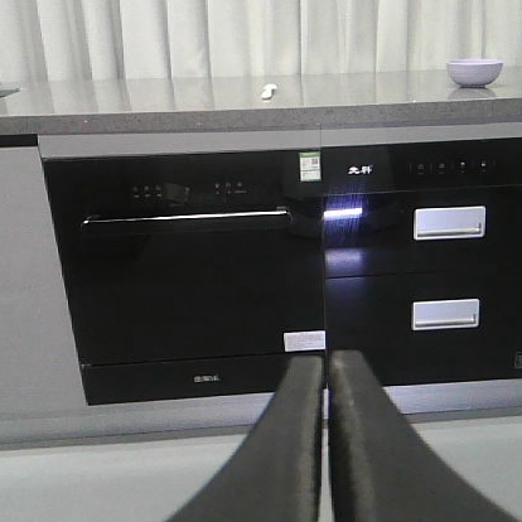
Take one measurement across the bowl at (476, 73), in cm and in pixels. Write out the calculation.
True size ≈ 11.1 cm
Edge pixels: (449, 73), (498, 73)
Size in pixels = 498 - 449 = 49 px
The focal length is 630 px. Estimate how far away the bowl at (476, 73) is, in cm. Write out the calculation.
Distance from the camera = focal length × true size / size in pixels = 630 × 11.1 / 49 = 142.7 cm
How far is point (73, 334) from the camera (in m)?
1.475
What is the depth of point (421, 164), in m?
1.391
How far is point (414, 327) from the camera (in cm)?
154.4
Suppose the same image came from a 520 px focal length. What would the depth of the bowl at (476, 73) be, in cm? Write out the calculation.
Distance from the camera = focal length × true size / size in pixels = 520 × 11.1 / 49 = 117.8 cm
